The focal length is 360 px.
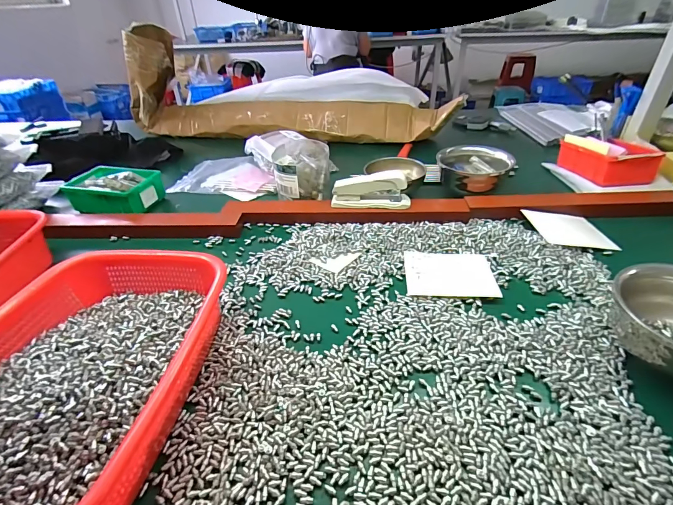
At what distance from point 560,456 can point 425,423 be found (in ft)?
0.339

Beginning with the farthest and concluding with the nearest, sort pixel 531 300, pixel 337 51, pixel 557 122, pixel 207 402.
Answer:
pixel 337 51, pixel 557 122, pixel 531 300, pixel 207 402

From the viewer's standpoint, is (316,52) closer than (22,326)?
No

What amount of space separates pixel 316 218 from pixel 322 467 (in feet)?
1.271

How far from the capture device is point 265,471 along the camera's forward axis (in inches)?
11.12

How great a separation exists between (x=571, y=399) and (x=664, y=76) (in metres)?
0.608

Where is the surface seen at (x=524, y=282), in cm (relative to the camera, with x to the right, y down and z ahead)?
(23.8, 3.7, 45.4)

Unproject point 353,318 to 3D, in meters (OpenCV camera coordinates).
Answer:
(0.020, 0.076, 0.418)

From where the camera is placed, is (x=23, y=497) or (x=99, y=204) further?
(x=99, y=204)

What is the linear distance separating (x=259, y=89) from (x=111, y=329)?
0.724m

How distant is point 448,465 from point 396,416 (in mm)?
54

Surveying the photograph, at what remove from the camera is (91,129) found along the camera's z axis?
3.149 ft

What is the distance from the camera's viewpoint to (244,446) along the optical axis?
0.986 feet

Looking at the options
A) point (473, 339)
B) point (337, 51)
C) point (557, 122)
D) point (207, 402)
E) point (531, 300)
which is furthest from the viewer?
point (337, 51)

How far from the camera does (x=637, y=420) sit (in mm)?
305

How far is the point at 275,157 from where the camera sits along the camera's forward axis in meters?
0.640

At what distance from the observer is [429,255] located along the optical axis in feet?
1.649

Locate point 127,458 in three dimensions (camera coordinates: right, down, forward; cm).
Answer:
(-13.4, 13.2, 23.1)

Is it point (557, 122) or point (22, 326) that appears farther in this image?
point (557, 122)

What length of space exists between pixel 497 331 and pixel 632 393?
12.0 cm

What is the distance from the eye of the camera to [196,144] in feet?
3.141

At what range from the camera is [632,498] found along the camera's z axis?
0.257 m

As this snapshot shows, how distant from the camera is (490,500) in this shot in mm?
261
